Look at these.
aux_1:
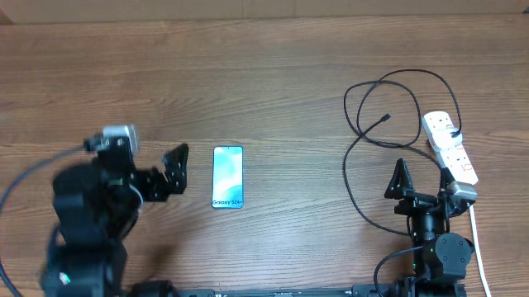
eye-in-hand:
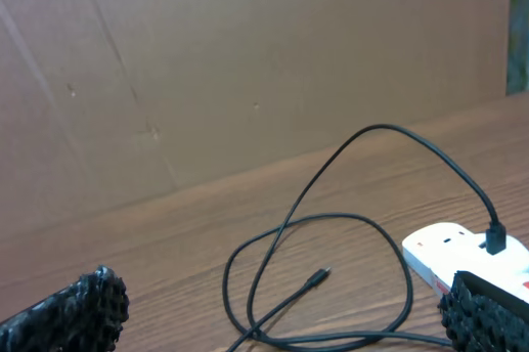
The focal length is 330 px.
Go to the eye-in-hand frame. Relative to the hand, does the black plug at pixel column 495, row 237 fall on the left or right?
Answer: Right.
